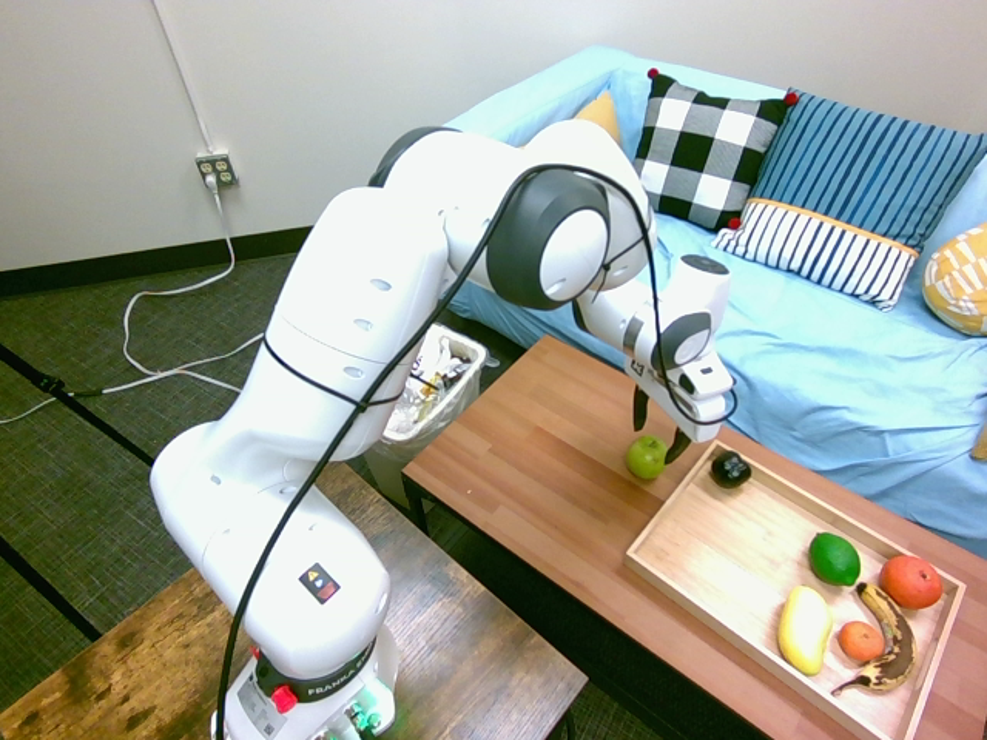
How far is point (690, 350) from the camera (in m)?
0.803
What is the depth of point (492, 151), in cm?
47.3
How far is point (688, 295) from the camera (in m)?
0.795
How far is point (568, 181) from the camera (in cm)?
44.3
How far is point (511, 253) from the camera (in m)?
0.436
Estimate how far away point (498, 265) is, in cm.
44.8
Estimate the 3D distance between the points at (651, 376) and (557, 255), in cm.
58.7
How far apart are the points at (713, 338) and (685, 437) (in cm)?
16.7
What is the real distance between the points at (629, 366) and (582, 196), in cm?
62.6
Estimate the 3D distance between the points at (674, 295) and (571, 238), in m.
0.407
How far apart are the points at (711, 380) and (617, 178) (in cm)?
43.5
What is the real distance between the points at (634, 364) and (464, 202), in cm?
62.1
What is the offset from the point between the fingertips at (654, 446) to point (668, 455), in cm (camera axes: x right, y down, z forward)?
0.9, 0.9, -5.1
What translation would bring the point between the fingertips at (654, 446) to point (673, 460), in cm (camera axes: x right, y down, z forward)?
1.8, 1.7, -4.6
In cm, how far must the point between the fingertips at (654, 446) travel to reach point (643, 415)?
5.5
